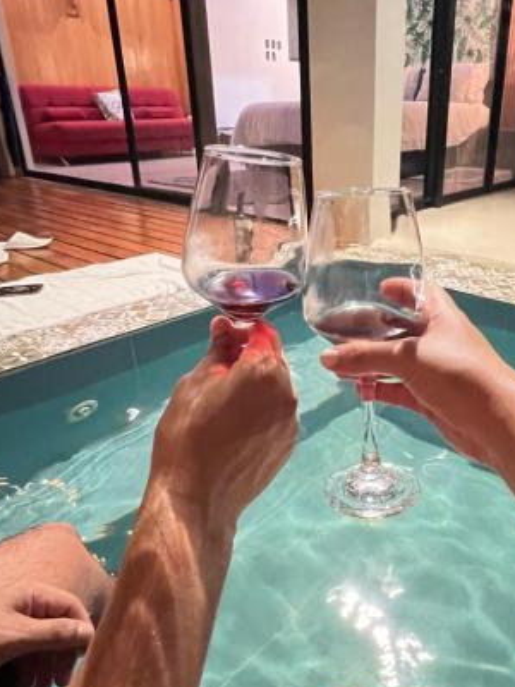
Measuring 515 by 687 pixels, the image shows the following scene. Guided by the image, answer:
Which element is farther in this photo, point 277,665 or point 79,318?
point 79,318

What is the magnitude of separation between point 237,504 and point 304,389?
1.63 metres

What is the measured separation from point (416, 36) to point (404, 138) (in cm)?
86

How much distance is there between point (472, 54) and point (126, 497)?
14.6 ft

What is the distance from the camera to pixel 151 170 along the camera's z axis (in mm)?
7943

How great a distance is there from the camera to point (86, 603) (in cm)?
107

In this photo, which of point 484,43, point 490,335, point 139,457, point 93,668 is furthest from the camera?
point 484,43

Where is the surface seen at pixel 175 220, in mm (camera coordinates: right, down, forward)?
(-555, -881, 4348)

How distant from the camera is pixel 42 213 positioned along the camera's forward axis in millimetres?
4656

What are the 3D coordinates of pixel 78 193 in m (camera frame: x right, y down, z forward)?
(-1.58, -1.36, 5.63)

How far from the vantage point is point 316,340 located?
247 centimetres

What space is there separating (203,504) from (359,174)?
10.9 feet

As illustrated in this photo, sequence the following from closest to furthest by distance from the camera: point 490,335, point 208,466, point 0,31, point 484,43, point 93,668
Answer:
point 93,668 < point 208,466 < point 490,335 < point 484,43 < point 0,31

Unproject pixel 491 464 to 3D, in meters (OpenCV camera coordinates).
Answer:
(0.28, 0.15, 0.68)

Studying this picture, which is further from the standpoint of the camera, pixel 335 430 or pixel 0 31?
pixel 0 31

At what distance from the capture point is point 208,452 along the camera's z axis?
1.73 ft

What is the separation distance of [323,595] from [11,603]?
2.57ft

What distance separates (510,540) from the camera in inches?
57.4

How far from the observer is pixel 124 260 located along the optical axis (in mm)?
3329

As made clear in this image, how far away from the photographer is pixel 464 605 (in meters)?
1.31

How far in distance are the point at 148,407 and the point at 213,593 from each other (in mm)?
1674

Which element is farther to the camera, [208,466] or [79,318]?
[79,318]

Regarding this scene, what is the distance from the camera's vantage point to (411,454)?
1.81 m
